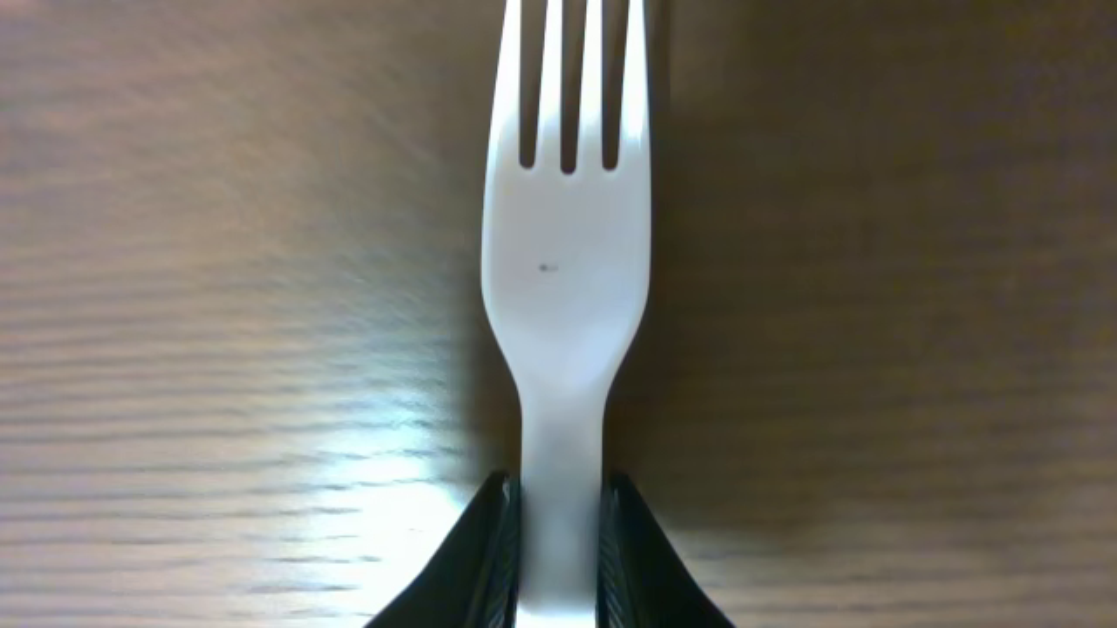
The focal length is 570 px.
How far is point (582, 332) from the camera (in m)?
0.09
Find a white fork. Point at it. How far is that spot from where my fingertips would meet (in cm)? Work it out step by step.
Where the fingertips would meet: at (552, 519), depth ~ 9.5 cm
White fork: at (568, 220), depth ~ 8.8 cm
Ahead = object depth - fingertip depth = 8.8 - 9.5 = -0.7 cm
Right of the fingertips ~ 0.2 cm
Down from the fingertips ~ -4.9 cm
Distance = sqrt(ahead**2 + right**2 + down**2) = sqrt((-0.7)**2 + 0.2**2 + (-4.9)**2) = 5.0 cm
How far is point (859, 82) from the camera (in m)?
0.09
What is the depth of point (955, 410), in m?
0.09
